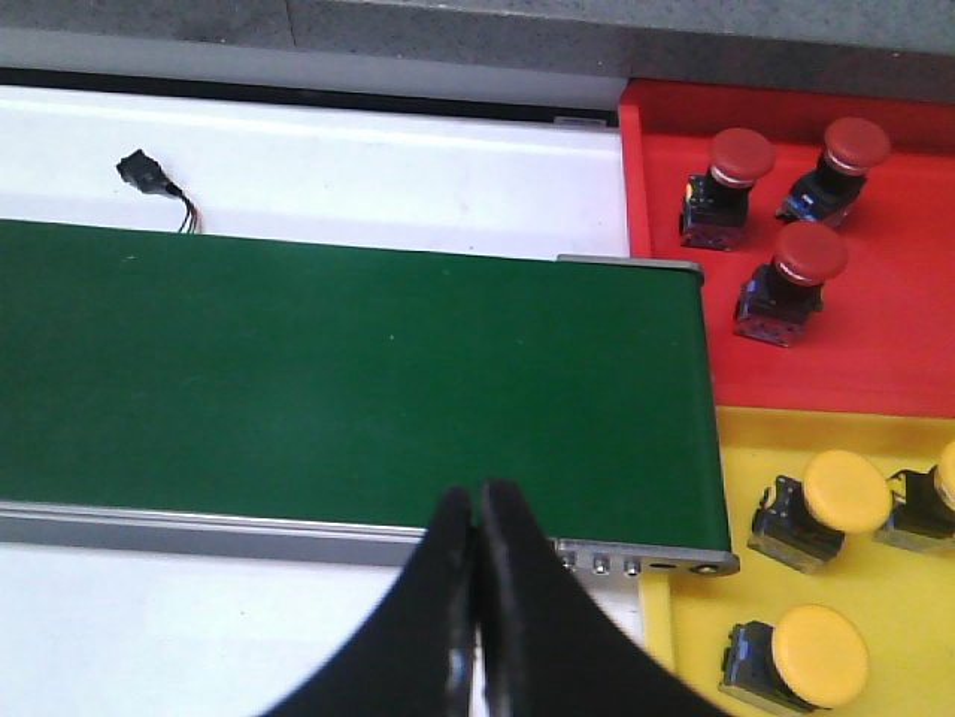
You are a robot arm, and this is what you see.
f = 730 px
Gust hitting the red tray @ (876,354) on its outward-facing side: would it move right or left in the photo? -> left
Which side should I shove the red tray @ (876,354) from, right or left, so it slides out of the frame across the more distant side edge? -> right
